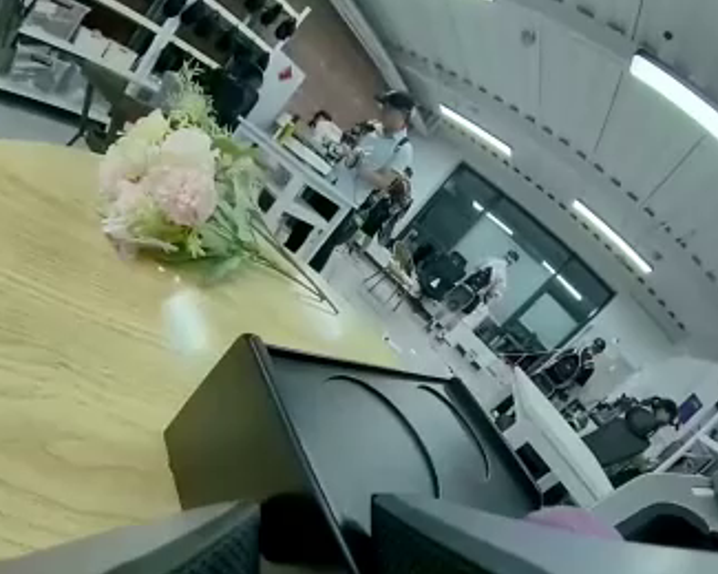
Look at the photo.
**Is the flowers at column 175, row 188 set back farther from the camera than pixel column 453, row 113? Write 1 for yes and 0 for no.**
0

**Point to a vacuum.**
I can't spot any vacuum.

